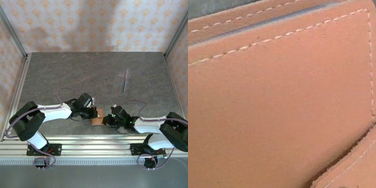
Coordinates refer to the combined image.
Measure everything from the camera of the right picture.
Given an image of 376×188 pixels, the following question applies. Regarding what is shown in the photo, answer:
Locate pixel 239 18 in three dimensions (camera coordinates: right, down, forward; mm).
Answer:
(-11, -20, 94)

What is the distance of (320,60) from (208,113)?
30 millimetres

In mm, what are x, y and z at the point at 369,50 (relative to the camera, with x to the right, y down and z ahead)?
(24, -12, 97)

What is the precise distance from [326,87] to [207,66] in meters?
0.031

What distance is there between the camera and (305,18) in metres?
0.083

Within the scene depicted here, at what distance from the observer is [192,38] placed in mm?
89

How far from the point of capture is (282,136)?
0.086 m

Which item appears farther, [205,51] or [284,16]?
[284,16]

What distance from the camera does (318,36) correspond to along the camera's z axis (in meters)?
0.086

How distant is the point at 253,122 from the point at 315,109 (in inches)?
0.68

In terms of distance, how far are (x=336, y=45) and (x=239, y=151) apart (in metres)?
0.035

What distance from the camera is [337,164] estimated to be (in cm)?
9.6

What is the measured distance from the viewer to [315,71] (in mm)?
87

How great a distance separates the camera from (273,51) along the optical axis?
8.0 cm

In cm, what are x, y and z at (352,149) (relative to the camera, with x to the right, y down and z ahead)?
(2.0, 1.5, 10.0)

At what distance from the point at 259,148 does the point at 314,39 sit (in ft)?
0.093

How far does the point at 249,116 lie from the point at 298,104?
0.013m

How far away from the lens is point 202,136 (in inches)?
3.02

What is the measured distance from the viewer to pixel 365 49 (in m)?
0.096
